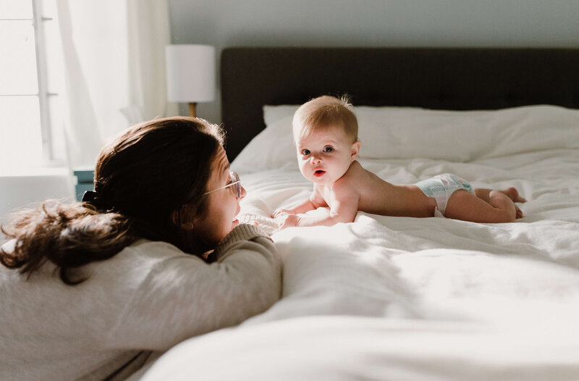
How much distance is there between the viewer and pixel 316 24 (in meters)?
2.95

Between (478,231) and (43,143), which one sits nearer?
(478,231)

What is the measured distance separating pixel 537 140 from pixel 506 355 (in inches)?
80.0

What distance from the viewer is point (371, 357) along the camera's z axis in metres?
0.51

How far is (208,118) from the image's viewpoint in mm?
3070

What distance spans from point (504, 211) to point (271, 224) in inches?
26.0

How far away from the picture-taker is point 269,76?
280 cm

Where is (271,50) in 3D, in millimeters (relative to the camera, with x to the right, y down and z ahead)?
(-110, -834, 2799)

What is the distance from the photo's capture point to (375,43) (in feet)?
9.75

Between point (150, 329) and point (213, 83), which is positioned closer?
point (150, 329)

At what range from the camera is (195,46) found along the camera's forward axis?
258 cm

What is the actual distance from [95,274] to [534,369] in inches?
22.8

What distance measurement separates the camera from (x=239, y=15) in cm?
294

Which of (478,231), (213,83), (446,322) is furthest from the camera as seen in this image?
(213,83)

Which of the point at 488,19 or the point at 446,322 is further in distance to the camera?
the point at 488,19

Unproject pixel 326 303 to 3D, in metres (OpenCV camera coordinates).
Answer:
(0.05, 0.16, 0.66)

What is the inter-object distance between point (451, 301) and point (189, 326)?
393mm

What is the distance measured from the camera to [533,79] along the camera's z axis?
9.18ft

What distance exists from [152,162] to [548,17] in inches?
120

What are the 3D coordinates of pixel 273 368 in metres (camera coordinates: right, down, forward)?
(-0.02, 0.19, 0.51)

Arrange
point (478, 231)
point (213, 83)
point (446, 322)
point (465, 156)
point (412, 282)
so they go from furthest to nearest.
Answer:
point (213, 83)
point (465, 156)
point (478, 231)
point (412, 282)
point (446, 322)

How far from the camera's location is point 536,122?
232 cm

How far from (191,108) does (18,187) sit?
3.75 ft
